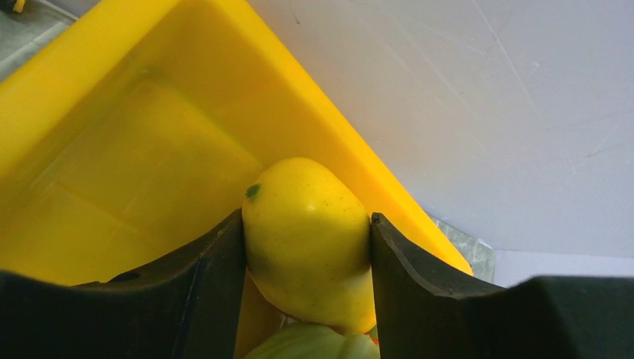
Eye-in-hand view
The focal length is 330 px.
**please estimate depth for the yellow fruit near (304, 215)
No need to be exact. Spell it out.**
Twelve centimetres.

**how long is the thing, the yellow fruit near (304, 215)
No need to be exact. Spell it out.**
Seven centimetres.

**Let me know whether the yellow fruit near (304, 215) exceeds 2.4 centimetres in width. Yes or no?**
Yes.

